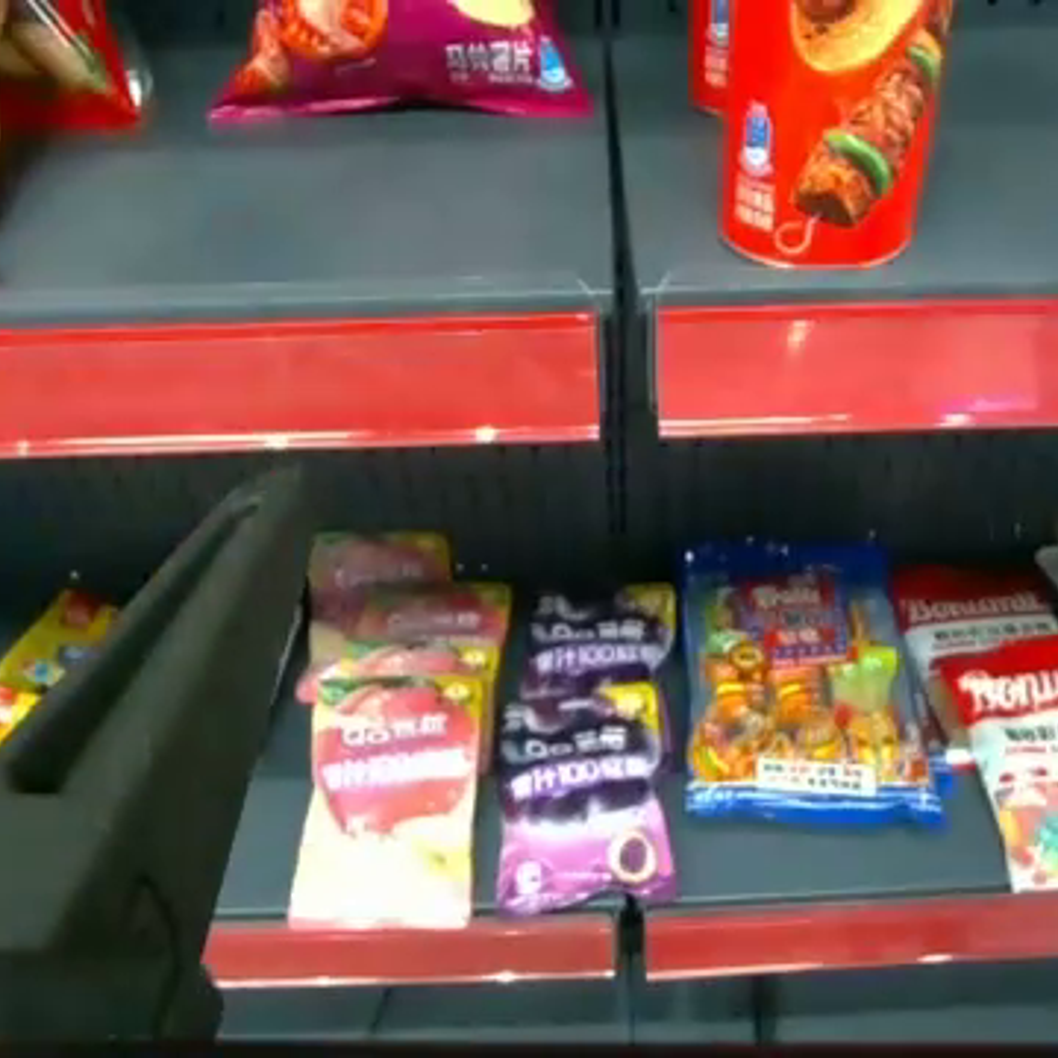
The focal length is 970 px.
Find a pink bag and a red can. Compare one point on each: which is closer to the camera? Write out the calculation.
Pink bag: pixel (345, 54), depth ≈ 41.2 cm
Red can: pixel (836, 60), depth ≈ 26.8 cm
Comparison: 26.8 < 41.2
Closer to the camera: red can
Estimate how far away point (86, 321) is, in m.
0.30
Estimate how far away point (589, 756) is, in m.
0.64
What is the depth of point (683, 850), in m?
0.60
